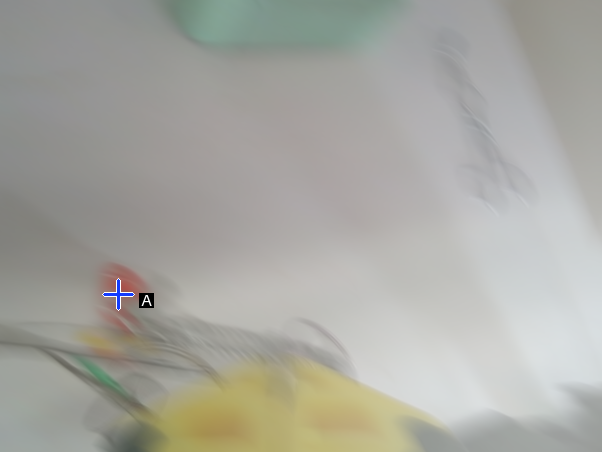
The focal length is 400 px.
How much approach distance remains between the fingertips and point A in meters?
0.175
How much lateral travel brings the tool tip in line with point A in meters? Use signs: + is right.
-0.119
